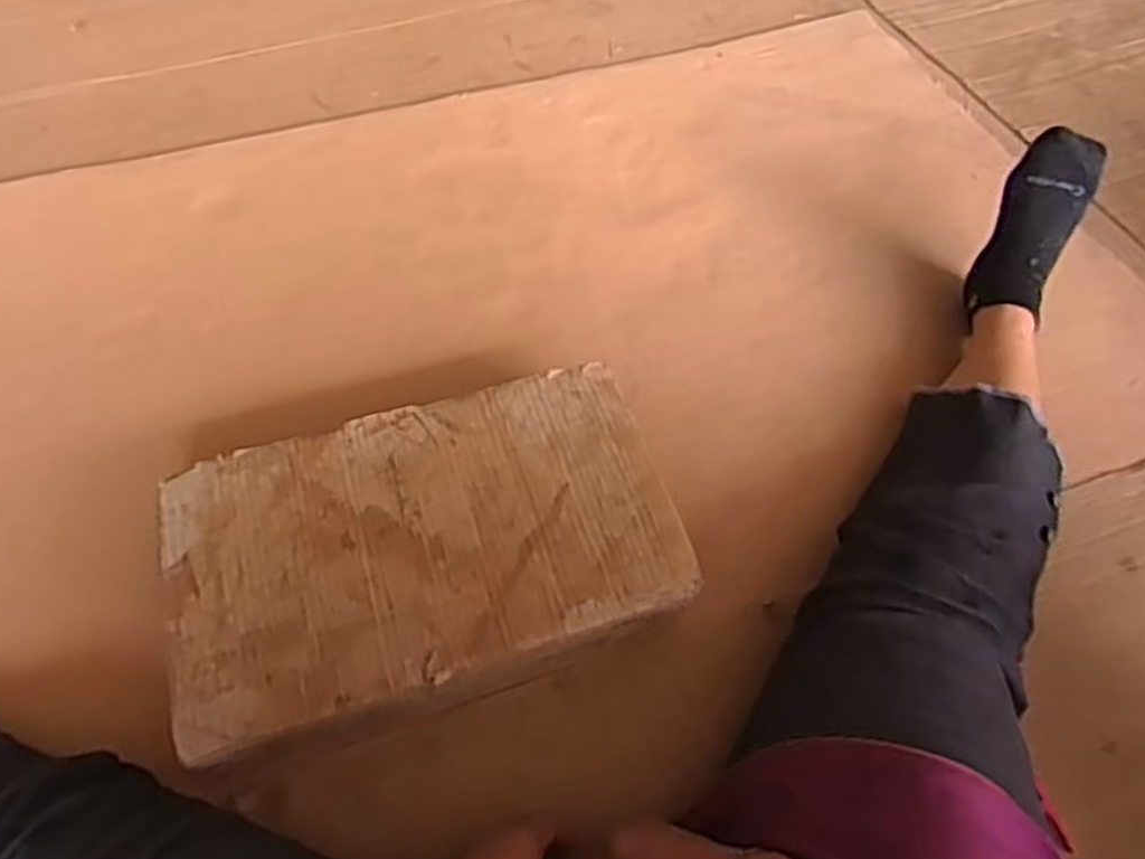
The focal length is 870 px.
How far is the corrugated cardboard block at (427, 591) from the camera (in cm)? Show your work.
Edge pixels: (168, 646), (678, 510)
Real size ≈ 41.5 cm
Size in pixels = √((678 − 168)² + (646 − 510)²) = 528 px
Distance = focal length × real size / size in pixels = 870 × 41.5 / 528 = 68.4 cm
